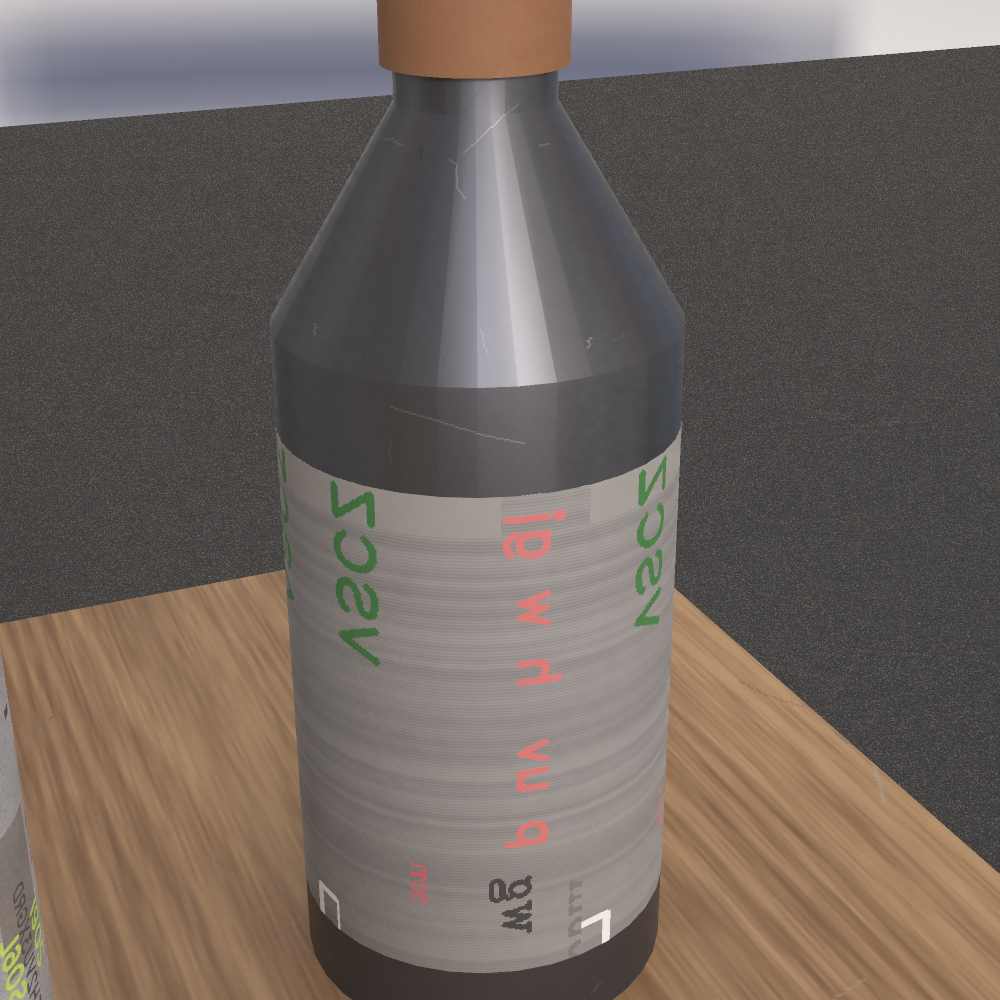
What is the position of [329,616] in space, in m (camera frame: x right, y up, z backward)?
(-0.028, -0.019, -0.263)

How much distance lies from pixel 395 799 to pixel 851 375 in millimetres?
2371

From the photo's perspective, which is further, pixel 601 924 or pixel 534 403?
pixel 601 924

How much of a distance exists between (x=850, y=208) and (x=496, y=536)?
11.222ft

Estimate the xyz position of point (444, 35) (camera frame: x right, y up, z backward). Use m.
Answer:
(-0.008, 0.068, -0.234)

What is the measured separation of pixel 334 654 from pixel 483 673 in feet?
0.088

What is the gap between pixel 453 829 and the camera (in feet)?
0.882

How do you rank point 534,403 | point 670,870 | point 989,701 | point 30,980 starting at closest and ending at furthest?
point 534,403, point 30,980, point 670,870, point 989,701

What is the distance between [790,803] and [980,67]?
5.217 metres

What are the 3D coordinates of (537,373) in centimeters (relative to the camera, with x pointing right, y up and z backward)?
(0.6, 1.9, -23.7)

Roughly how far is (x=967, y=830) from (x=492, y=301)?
1341 mm

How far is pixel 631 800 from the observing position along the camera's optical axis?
0.281m

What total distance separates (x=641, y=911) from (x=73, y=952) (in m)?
0.110

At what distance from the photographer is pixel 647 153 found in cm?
402.3

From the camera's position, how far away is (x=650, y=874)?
0.297 meters

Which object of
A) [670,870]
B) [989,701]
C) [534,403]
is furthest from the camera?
[989,701]

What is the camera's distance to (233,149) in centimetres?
408.6

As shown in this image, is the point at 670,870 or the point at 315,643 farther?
the point at 670,870

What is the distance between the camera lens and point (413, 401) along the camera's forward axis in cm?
23.8

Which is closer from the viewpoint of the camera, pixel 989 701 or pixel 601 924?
pixel 601 924

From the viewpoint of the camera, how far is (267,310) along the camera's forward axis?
9.429ft

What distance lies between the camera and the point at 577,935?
0.283 m

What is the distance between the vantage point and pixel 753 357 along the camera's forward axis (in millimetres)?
2635
